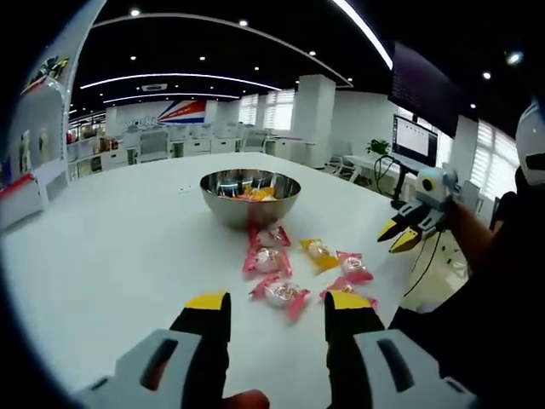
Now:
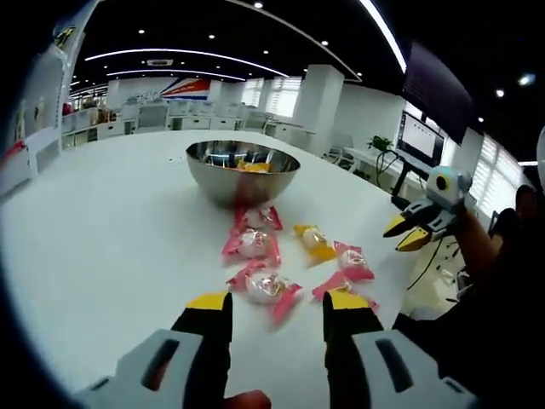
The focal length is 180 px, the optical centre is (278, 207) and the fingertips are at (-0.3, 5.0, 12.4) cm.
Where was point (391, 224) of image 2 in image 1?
[384, 229]
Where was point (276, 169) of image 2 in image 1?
[280, 194]
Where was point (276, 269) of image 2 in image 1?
[288, 279]
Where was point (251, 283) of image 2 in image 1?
[269, 291]
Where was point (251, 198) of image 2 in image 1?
[261, 222]
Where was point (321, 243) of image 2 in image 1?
[324, 254]
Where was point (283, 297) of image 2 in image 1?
[295, 301]
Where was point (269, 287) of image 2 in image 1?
[284, 293]
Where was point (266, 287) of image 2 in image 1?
[282, 294]
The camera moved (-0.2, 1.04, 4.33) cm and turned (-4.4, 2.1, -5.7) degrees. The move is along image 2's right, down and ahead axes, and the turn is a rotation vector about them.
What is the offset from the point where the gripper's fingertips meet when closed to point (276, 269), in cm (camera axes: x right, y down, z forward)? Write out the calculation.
Same point in image 1: (288, 279)
Lens distortion: small
Without the rotation = (288, 279) rotated by (4.4, -2.1, 5.7) degrees = (275, 264)
Parallax in y = 264 - 269 = -5 px, too small to triangulate
Estimated depth ~ 20.9 cm
Right of the camera ~ -0.3 cm
Down from the camera ~ 7.4 cm
Offset = (right, down, depth) - fingertips = (-0.3, 7.4, 20.9) - (-0.3, 5.0, 12.4) = (0.0, 2.4, 8.5) cm
Between the fingers? no
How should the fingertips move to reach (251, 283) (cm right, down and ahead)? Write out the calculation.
Same point in image 1: (269, 291)
Lens distortion: too large to triangulate
Estimated depth ~ 16.3 cm
Right of the camera ~ -2.6 cm
Down from the camera ~ 7.3 cm
Offset = (right, down, depth) - fingertips = (-2.6, 7.3, 16.3) - (-0.3, 5.0, 12.4) = (-2.3, 2.3, 3.9) cm
Between the fingers? no
